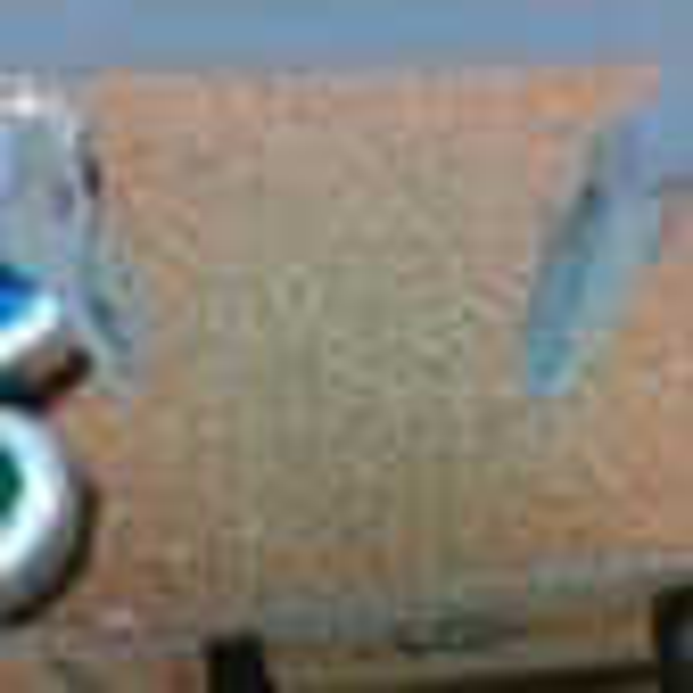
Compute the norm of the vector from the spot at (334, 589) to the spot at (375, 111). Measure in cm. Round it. approximately 23 cm
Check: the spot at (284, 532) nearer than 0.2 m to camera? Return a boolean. false
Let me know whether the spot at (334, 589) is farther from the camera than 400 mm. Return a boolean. false
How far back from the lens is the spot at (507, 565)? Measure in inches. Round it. approximately 12 in
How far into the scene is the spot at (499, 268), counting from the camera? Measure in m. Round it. approximately 0.37 m
